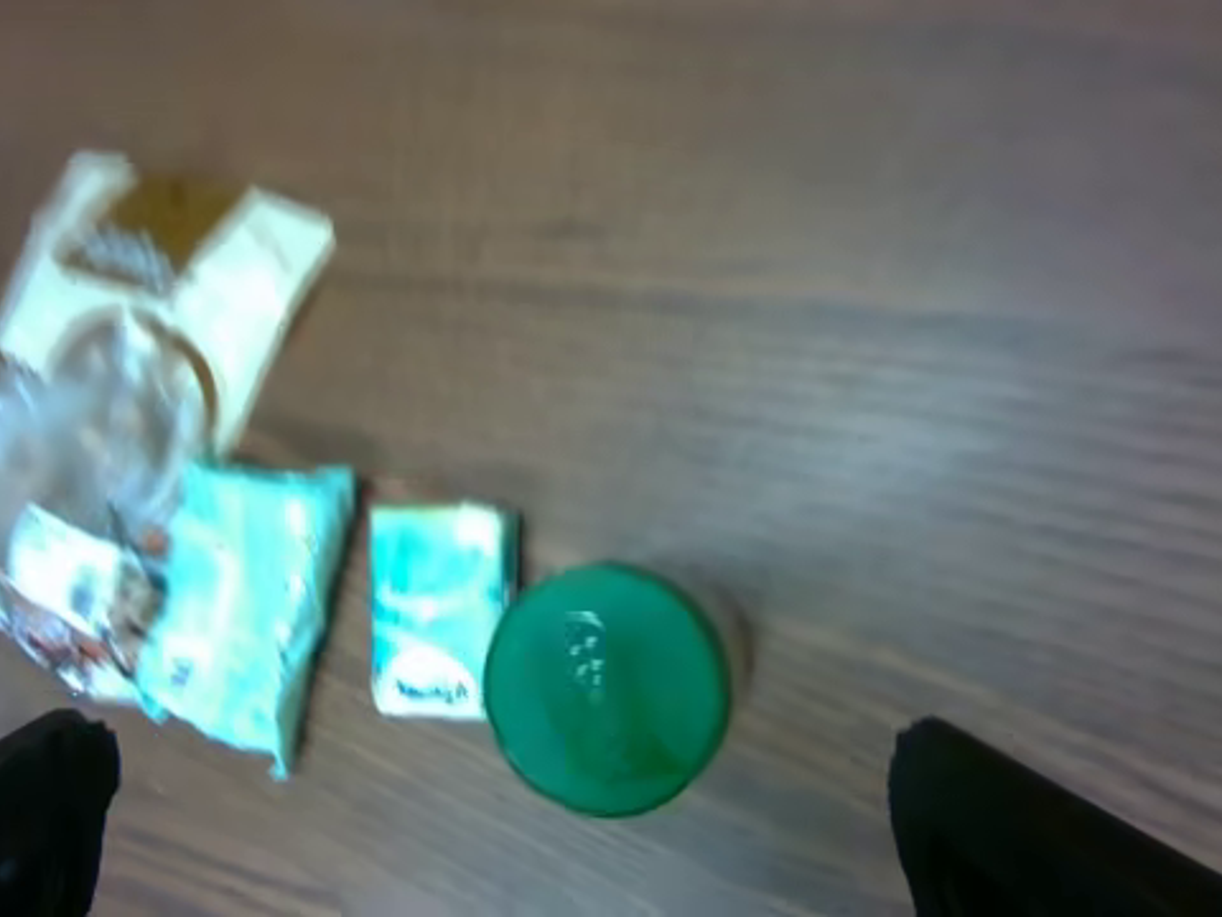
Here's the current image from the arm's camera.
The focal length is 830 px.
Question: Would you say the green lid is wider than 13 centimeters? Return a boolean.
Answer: false

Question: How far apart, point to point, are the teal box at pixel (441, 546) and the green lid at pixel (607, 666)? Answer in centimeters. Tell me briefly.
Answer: About 9.7 centimeters, straight-line.

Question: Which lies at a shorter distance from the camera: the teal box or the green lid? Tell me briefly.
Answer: It's the green lid.

